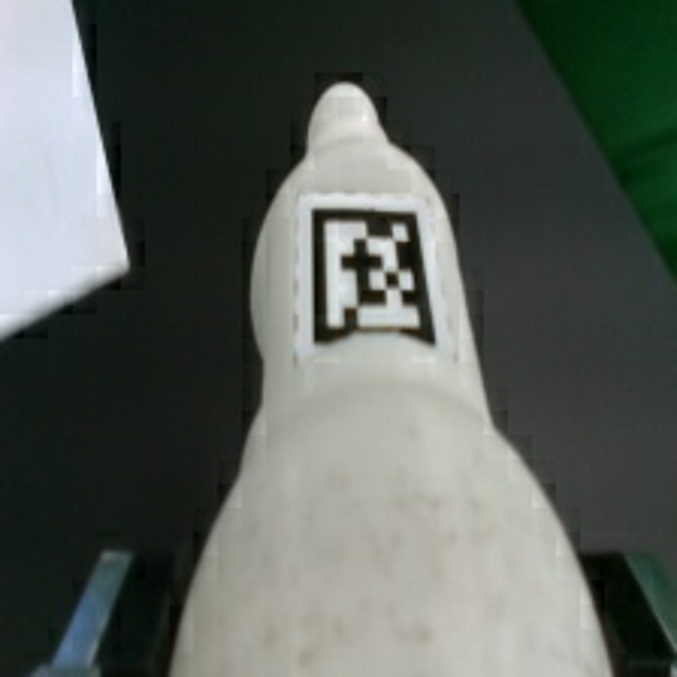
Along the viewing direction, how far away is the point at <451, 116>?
approx. 26.3 centimetres
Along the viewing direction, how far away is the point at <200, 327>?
approx. 20.3 centimetres
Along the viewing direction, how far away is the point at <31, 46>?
approx. 23.6 centimetres
